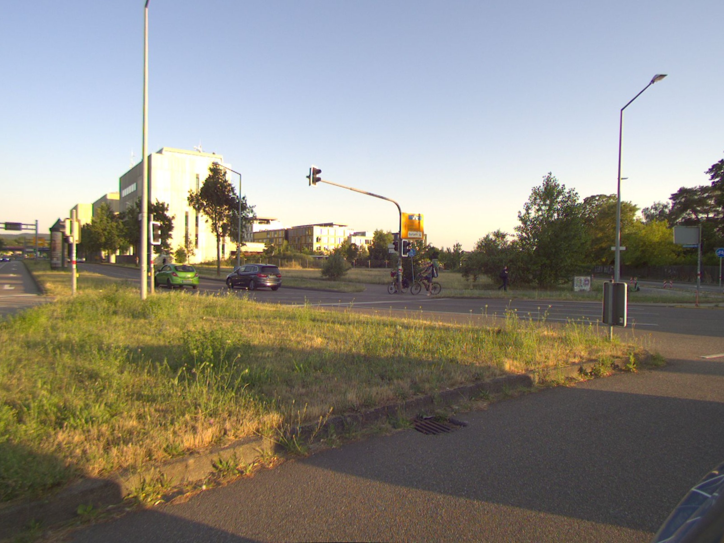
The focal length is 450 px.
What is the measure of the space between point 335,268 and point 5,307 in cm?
2768

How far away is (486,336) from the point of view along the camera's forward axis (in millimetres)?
8003

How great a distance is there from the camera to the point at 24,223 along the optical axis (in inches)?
2781

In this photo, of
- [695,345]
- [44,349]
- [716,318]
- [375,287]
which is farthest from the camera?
[375,287]

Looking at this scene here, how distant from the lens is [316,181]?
21.7m

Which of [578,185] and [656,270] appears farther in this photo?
[656,270]

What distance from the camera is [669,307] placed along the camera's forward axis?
19.1 m

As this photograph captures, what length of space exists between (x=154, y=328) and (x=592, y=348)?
7689 mm

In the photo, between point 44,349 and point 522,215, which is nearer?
point 44,349

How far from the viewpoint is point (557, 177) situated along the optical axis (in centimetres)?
3179

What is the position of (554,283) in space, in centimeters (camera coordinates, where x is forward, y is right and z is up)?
(3207, 1349, -82)

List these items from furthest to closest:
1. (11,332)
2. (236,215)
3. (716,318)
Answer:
1. (236,215)
2. (716,318)
3. (11,332)

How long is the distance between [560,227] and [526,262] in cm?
317

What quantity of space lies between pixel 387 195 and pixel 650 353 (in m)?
19.2

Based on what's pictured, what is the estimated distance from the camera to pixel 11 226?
69823mm

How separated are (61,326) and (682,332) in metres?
13.4

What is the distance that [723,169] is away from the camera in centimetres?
5822

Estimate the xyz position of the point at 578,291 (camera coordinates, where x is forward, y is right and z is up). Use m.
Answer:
(26.61, 12.57, -1.09)

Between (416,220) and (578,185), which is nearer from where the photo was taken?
(416,220)

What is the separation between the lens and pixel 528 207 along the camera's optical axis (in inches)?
1273

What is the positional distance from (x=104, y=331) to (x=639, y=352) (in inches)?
351

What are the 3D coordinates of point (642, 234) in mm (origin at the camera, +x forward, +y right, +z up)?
(68278, 41504, 5312)

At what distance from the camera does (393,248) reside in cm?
2718
